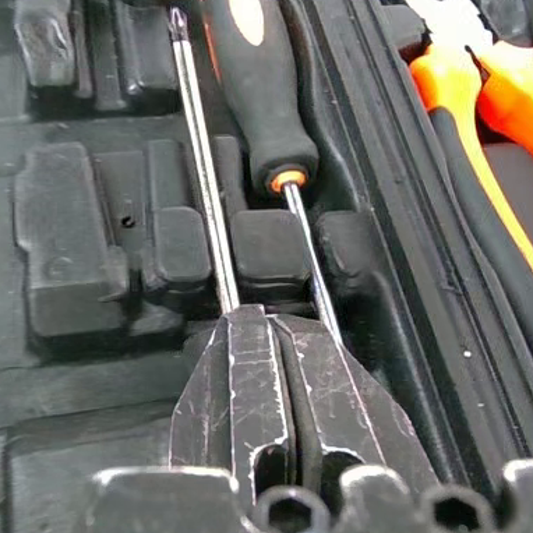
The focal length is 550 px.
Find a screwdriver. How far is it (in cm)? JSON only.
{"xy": [257, 91], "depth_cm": 15.1}
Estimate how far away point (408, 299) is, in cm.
12.8
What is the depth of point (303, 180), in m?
0.15
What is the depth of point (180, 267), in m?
0.12
